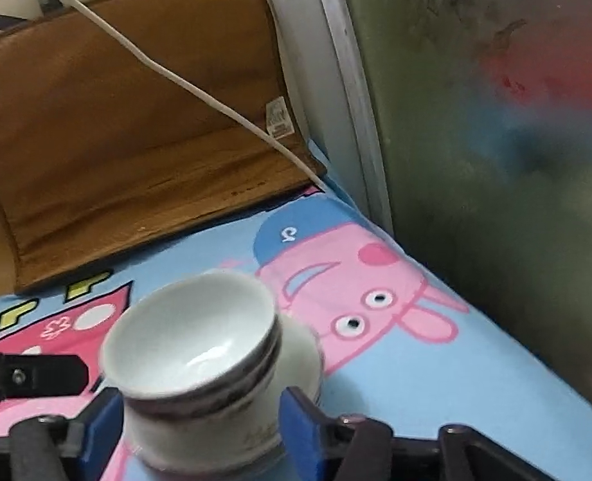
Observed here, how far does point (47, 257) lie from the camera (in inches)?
20.14

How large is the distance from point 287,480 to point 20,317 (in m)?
0.35

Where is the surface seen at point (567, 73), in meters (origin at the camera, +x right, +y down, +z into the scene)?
(0.190, -0.115, 0.278)

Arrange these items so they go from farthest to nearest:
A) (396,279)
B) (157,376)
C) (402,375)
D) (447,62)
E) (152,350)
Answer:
(447,62), (396,279), (402,375), (152,350), (157,376)

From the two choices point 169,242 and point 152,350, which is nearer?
point 152,350

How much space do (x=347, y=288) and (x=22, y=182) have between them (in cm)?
39.3

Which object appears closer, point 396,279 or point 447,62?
point 396,279

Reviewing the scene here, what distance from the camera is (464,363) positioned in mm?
267

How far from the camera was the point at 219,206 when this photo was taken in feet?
1.57

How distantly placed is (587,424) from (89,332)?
0.37m

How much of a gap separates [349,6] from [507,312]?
36.7 cm

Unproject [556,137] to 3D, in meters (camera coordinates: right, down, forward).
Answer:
(0.199, -0.080, 0.320)

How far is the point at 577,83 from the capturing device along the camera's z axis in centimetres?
27.4

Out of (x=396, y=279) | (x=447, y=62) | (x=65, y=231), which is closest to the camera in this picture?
(x=396, y=279)

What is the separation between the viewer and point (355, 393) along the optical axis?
267 mm

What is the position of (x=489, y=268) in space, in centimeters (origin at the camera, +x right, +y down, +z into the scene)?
(20.7, 2.5, 48.5)

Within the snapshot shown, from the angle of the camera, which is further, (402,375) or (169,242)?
(169,242)

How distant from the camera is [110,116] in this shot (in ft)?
1.64

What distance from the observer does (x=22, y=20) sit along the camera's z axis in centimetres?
43.3

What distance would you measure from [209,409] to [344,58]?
457 mm

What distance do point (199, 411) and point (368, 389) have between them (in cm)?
10.8

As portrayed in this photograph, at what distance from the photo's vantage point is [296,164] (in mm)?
515

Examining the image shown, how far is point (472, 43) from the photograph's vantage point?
356mm
